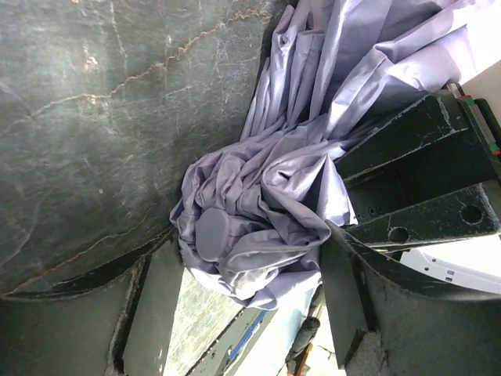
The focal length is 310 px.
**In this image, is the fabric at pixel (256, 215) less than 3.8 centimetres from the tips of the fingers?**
yep

